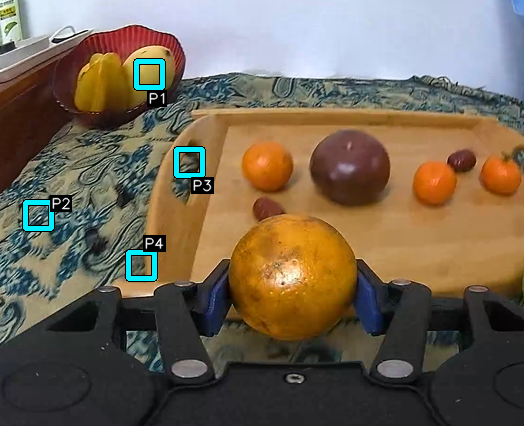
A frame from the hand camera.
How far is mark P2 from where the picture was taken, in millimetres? 298
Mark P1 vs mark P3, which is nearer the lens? mark P3
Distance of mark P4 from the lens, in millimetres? 241
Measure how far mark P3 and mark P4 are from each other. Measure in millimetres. 137
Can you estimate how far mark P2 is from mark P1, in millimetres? 245
